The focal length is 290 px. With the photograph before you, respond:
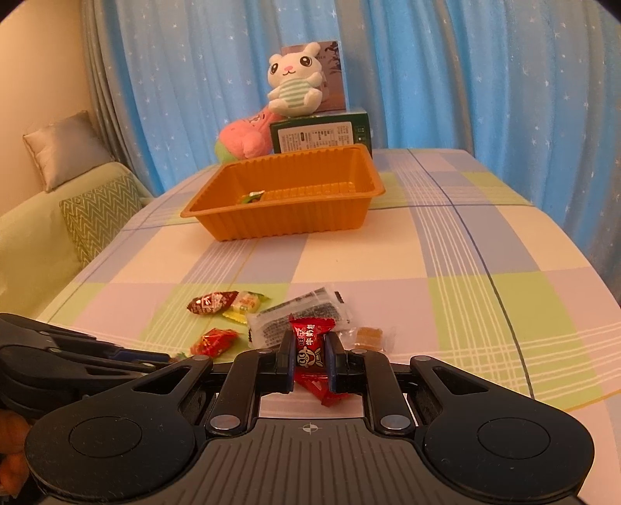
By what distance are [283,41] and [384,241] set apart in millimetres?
804

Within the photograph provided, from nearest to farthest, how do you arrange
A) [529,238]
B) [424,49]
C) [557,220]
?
[529,238], [424,49], [557,220]

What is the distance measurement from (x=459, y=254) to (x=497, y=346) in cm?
13.8

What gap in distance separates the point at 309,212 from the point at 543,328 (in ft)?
0.98

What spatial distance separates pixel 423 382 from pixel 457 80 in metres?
0.81

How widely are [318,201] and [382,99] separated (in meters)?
0.56

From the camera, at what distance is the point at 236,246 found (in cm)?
39.9

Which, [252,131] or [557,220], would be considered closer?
[252,131]

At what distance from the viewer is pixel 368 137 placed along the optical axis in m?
0.53

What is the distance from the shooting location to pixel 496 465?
0.04 meters

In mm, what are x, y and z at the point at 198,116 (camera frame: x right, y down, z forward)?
(-463, -637, 1038)

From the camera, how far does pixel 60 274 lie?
0.97 metres

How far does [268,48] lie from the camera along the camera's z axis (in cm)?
77.9

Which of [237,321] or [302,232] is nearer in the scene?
[237,321]

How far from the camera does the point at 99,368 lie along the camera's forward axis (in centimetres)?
10.8

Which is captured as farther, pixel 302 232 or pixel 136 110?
pixel 136 110

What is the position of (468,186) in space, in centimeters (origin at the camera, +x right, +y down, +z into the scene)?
(29.1, -15.0, 46.1)

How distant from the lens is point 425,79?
0.68 meters

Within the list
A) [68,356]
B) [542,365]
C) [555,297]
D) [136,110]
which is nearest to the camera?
[68,356]

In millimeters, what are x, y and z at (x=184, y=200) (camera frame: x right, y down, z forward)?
(-282, -153, 602)

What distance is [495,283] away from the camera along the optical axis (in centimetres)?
25.9

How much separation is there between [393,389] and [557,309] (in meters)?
0.26

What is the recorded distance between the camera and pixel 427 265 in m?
0.30
